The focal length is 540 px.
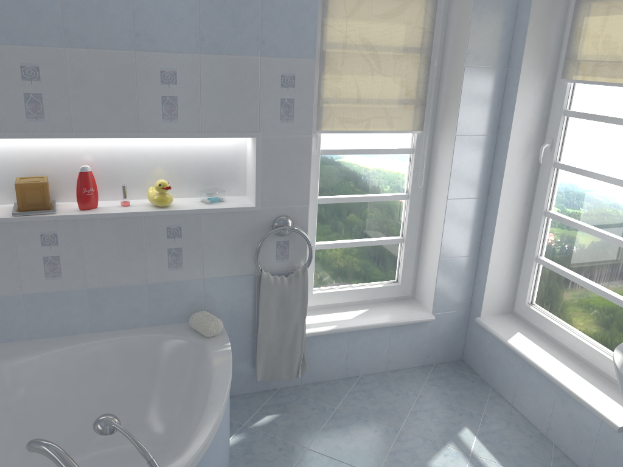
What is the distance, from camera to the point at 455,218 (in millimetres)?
2875

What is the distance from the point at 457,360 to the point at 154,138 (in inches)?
83.3

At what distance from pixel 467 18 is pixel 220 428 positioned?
6.98 ft

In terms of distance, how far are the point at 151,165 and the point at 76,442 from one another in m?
1.24

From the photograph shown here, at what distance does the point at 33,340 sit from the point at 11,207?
1.91 ft

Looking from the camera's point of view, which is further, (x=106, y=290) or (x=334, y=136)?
(x=334, y=136)

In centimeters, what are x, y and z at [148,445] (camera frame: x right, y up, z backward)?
(-71, -92, -235)

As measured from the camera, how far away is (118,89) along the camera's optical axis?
2.15 m

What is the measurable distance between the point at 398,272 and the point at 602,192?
113 cm

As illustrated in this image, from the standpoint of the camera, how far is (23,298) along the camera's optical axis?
90.0 inches

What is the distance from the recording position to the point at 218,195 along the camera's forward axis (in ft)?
8.21

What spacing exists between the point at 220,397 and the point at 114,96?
1.25 m

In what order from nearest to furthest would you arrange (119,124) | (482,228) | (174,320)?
1. (119,124)
2. (174,320)
3. (482,228)

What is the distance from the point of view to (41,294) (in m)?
2.31

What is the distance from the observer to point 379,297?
10.2ft

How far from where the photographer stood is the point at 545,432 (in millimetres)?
2589

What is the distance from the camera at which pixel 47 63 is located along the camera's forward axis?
6.70 ft

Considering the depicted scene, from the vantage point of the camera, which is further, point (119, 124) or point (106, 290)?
point (106, 290)

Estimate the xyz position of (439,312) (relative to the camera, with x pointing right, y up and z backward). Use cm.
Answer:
(72, -44, -304)

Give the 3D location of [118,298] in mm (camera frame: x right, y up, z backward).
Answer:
(-867, -293, -2421)

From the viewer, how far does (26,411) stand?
2162 millimetres

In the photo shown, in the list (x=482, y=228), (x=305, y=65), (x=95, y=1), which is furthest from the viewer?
(x=482, y=228)

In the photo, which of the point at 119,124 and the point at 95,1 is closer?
the point at 95,1
